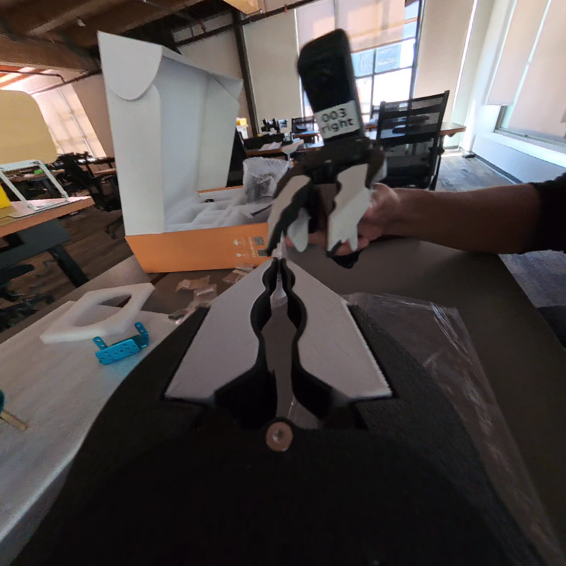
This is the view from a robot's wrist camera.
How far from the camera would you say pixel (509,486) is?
approx. 6.4 inches
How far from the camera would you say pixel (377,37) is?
approx. 177.7 inches
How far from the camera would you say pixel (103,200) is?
approx. 119.8 inches
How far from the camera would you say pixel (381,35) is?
approx. 176.5 inches
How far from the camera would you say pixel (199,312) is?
approx. 3.6 inches
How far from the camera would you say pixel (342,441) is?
approx. 2.0 inches
